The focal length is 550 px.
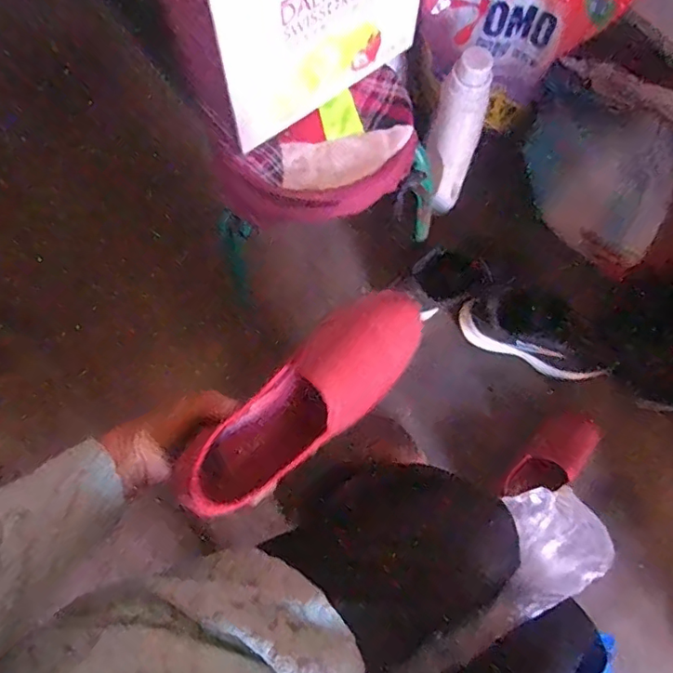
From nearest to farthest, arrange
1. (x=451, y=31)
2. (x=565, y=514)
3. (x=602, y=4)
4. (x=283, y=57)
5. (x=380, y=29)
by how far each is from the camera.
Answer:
1. (x=565, y=514)
2. (x=283, y=57)
3. (x=380, y=29)
4. (x=602, y=4)
5. (x=451, y=31)

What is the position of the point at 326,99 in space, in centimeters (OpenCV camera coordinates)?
(-1.2, -30.1, 70.0)

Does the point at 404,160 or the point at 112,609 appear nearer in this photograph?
the point at 112,609

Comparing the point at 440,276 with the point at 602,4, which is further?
the point at 440,276

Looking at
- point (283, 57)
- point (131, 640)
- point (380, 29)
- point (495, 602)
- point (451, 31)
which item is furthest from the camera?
point (451, 31)

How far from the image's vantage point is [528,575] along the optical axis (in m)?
0.454

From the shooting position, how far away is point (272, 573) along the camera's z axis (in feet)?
1.365

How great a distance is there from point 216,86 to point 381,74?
0.790 ft

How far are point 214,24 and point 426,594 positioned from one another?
0.533 meters

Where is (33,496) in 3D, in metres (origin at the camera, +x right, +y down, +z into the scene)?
(-0.216, 0.115, 0.393)

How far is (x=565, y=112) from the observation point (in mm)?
874

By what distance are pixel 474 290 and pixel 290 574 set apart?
61.3 cm

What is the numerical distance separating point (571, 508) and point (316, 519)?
0.755 feet

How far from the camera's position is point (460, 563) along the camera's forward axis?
45.8cm

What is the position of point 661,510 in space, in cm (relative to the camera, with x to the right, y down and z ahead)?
(54.0, 29.0, 91.5)

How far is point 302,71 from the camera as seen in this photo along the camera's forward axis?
24.85 inches

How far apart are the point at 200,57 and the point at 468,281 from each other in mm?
535

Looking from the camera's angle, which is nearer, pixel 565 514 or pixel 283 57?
pixel 565 514

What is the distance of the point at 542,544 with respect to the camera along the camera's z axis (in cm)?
48.0

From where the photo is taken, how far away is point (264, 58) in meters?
0.578

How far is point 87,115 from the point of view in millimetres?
767

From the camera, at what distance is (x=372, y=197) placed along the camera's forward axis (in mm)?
688

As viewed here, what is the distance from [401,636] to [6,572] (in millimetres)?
287
